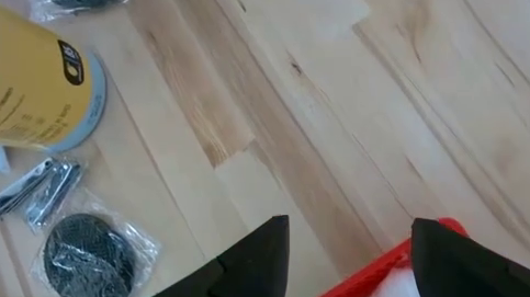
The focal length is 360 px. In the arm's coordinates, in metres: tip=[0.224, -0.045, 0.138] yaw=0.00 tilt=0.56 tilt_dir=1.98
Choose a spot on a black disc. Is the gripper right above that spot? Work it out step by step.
Black disc: pixel (88, 253)
Going straight down, the gripper lands at: (382, 224)
Gap right in the picture: about -0.243 m
Gap up in the picture: about -0.025 m
Picture right, in the arm's axes = (cos(yaw), sin(yaw)) = (cos(0.00), sin(0.00)) = (1.000, 0.000)
Picture up, in the arm's axes = (-sin(yaw), cos(yaw)) = (0.000, 1.000)
Move = gap right * picture right + gap up * picture up = -0.243 * (1.000, 0.000) + (-0.025) * (0.000, 1.000) = (-0.243, -0.025) m
New position = tip + move = (0.224, -0.045) + (-0.243, -0.025) = (-0.019, -0.070) m
Length of the move = sqrt((-0.243)^2 + (-0.025)^2) = 0.244 m
Lined up (within 0.02 m)? 0.244 >= 0.02, so no
